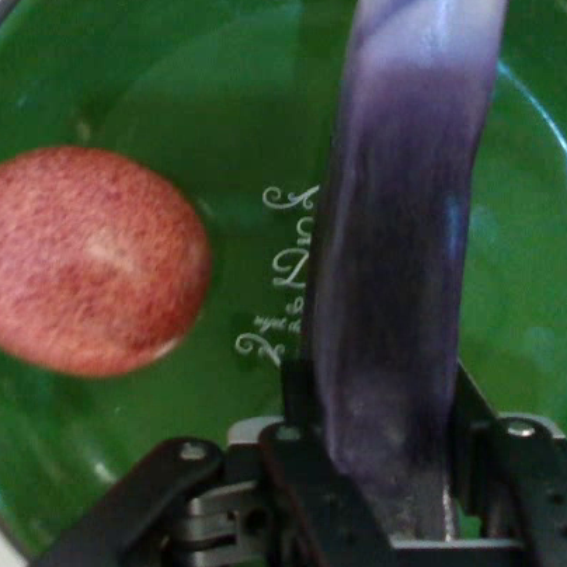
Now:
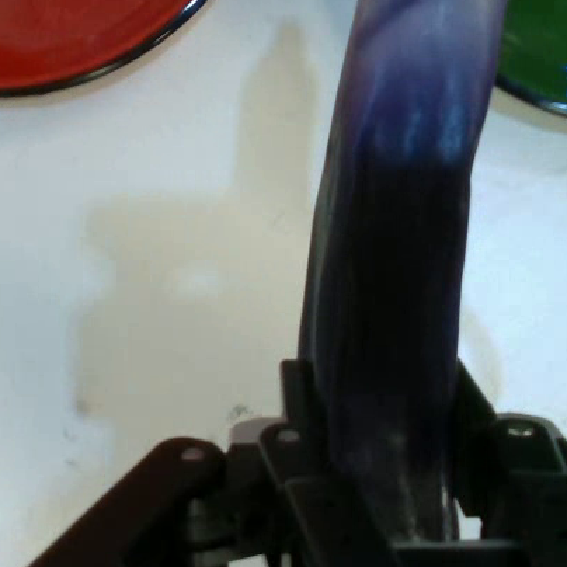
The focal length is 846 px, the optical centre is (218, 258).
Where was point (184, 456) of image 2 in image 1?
on the gripper
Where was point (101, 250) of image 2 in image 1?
out of view
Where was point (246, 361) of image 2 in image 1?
out of view
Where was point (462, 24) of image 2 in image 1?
moved
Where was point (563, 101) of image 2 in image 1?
out of view
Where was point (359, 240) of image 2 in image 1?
moved
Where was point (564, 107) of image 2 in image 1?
out of view
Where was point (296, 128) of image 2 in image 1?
out of view
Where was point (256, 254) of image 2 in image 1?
out of view
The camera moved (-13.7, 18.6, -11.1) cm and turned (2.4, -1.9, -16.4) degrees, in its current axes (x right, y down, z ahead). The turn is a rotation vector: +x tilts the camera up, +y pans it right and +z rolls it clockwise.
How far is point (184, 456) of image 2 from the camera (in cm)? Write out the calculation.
Match in image 1: it moves with the camera, so can't triangulate
Estimated depth ≈ 13.5 cm
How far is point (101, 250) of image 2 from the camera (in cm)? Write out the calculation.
Match in image 1: out of view, so can't triangulate
Estimated depth ≈ 38.3 cm
